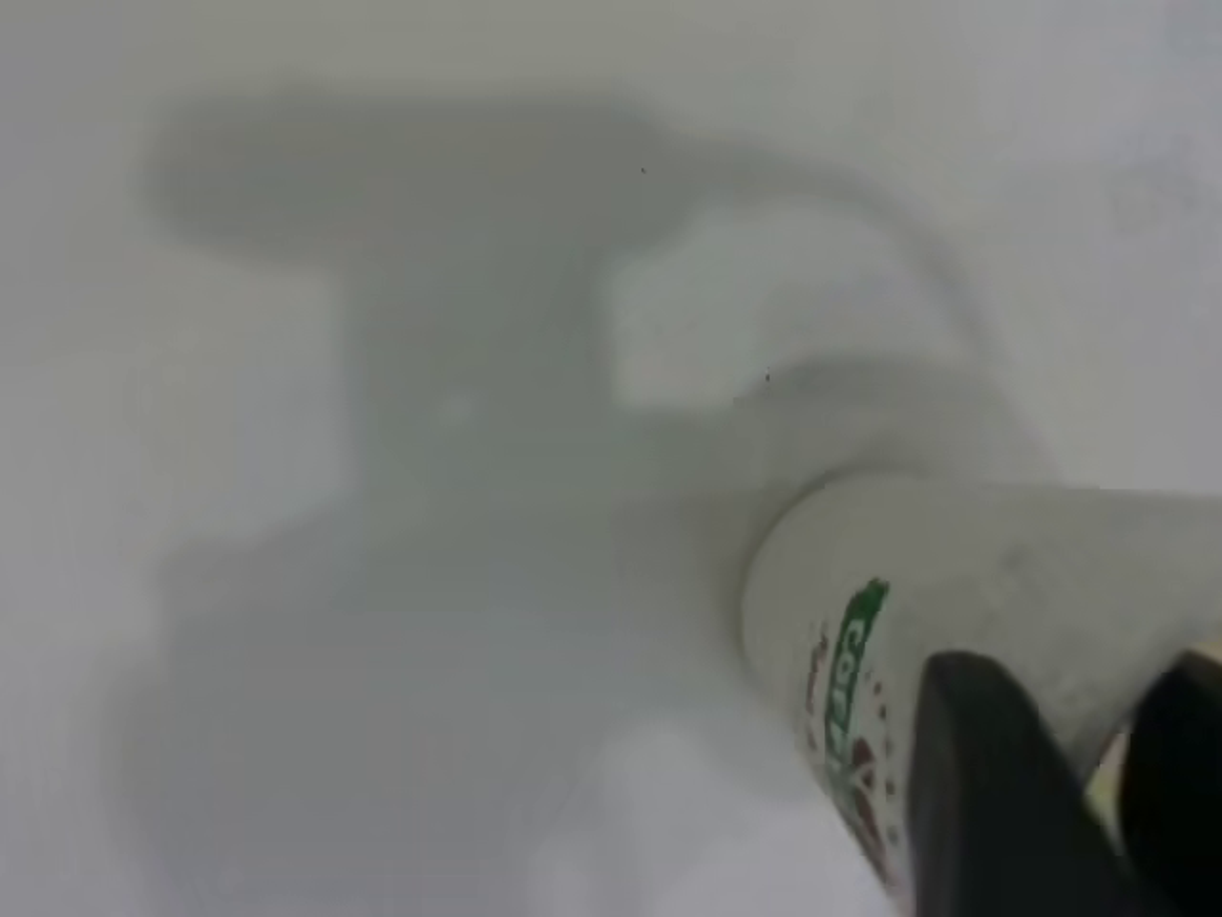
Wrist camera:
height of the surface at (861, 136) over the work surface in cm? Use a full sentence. Measured up from the work surface, the surface at (861, 136) is at 0.0 cm.
